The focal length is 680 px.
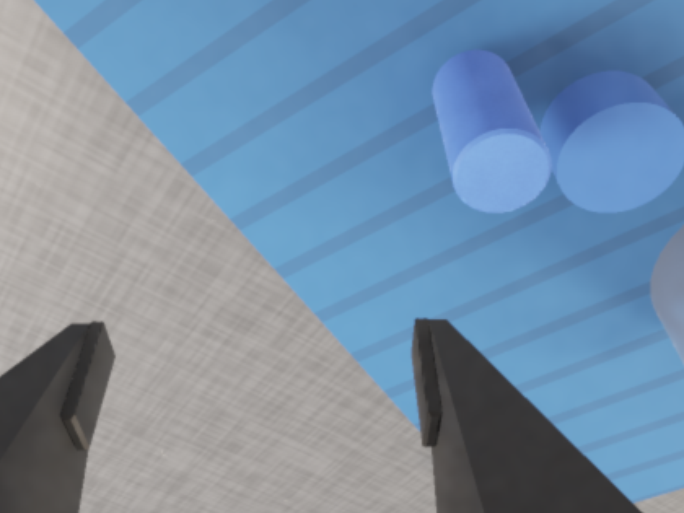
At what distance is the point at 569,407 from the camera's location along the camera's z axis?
1.144 ft

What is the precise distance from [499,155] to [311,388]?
18.9 centimetres

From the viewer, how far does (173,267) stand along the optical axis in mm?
297

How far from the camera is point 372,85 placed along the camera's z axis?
24.4cm

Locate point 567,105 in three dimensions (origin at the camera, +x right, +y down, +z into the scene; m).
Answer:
(0.078, -0.052, 0.237)

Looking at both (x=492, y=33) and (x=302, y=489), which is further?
(x=302, y=489)

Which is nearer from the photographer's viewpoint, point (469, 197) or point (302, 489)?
point (469, 197)

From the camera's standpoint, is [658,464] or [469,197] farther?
[658,464]

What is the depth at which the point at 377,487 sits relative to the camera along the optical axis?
0.40 m

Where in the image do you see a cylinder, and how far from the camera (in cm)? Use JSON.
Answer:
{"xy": [489, 134], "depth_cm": 18.9}

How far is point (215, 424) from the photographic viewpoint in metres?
0.36

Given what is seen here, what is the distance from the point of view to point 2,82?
0.803 feet

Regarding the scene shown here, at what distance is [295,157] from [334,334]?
9.5 cm

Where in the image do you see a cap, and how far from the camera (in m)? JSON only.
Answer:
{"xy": [613, 142], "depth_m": 0.228}

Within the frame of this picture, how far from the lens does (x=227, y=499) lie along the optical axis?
0.41m

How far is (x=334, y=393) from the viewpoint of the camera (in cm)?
34.6

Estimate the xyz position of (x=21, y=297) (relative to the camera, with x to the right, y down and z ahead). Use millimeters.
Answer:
(-147, 19, 309)

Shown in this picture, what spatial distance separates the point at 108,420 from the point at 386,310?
0.17 m

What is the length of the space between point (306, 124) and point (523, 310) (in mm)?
132
